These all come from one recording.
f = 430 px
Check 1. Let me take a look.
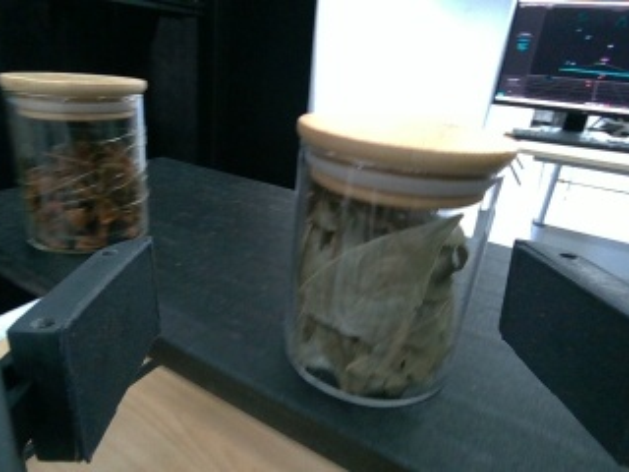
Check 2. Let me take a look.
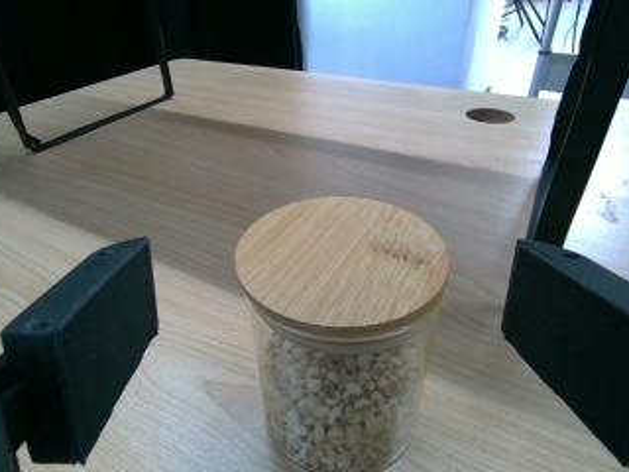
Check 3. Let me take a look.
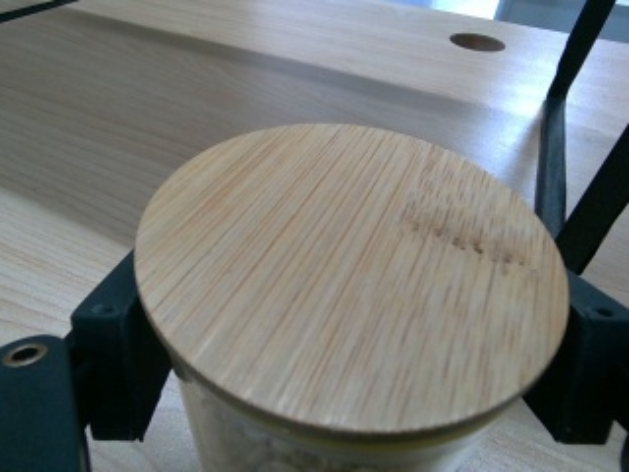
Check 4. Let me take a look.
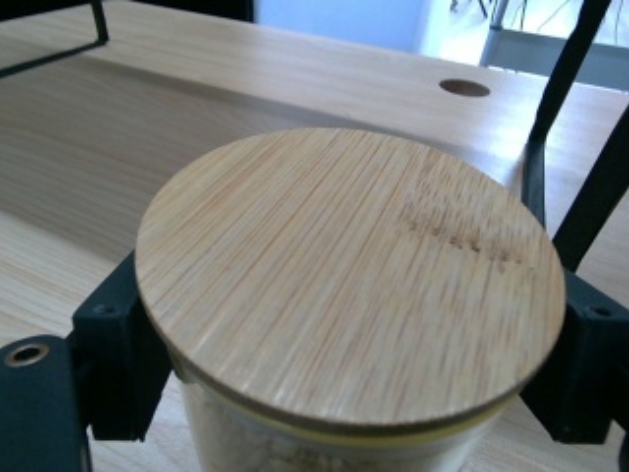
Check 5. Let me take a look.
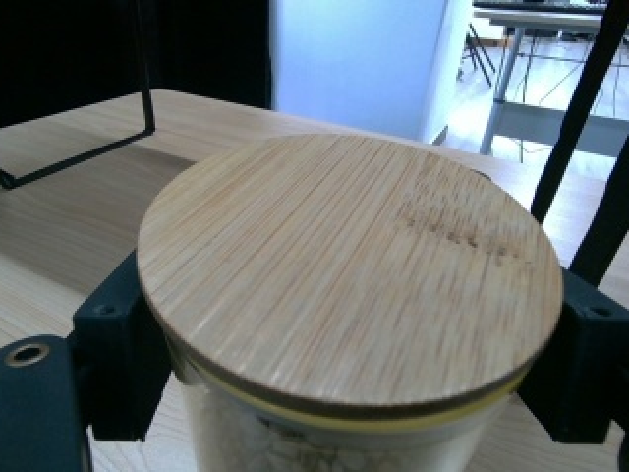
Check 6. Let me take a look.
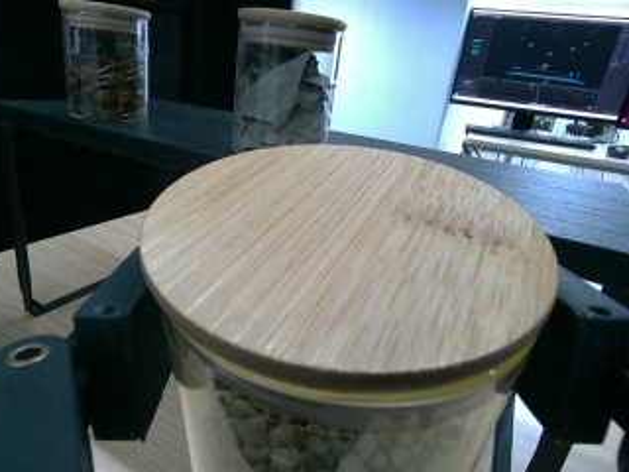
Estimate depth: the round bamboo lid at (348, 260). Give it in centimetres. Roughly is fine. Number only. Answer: 7
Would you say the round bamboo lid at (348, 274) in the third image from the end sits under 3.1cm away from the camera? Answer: no
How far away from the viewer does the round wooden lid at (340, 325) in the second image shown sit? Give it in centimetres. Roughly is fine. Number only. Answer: 11
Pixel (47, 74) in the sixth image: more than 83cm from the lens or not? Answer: yes
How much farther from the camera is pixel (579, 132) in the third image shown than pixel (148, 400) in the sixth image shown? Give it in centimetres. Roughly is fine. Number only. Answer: 21
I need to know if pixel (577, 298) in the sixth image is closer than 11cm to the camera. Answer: yes
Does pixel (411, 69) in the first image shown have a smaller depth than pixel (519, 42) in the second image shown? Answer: yes
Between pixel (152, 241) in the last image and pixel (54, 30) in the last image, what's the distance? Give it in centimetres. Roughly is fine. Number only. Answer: 146
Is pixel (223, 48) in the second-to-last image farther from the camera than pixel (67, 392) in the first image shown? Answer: yes
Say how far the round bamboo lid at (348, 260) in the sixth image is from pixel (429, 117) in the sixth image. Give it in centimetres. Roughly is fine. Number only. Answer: 186
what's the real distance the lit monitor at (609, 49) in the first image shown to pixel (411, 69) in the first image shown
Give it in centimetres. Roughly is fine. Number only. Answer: 64
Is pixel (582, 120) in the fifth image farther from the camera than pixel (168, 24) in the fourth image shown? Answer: no
